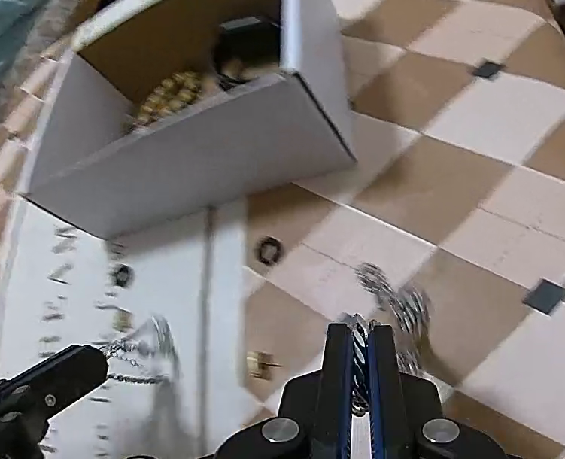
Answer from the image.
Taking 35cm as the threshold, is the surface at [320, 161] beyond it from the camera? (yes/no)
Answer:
No
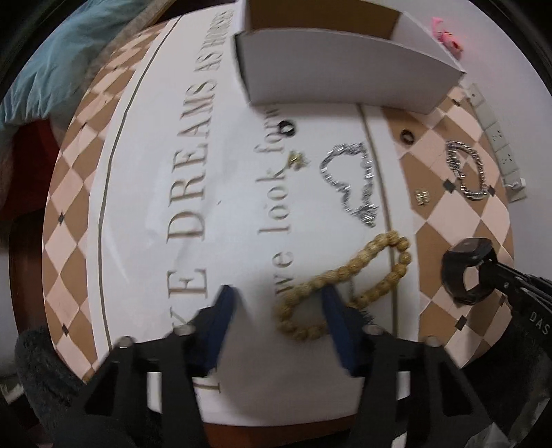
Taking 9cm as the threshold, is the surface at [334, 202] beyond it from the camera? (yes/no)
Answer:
Yes
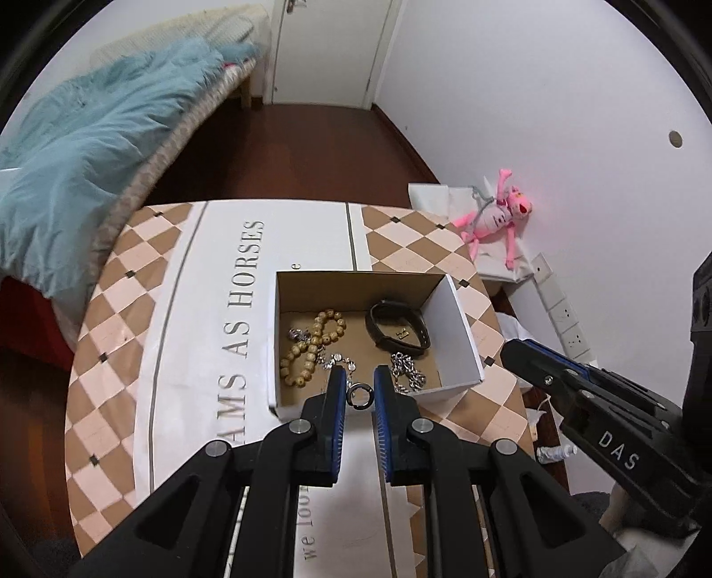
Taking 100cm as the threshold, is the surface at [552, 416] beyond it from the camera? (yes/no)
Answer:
No
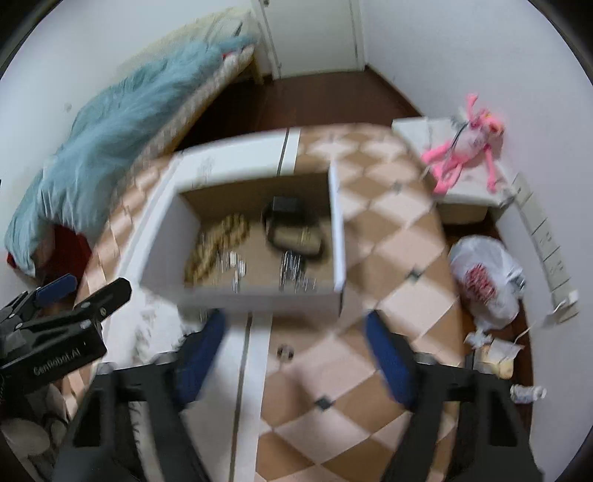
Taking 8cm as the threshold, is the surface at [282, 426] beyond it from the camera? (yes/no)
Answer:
Yes
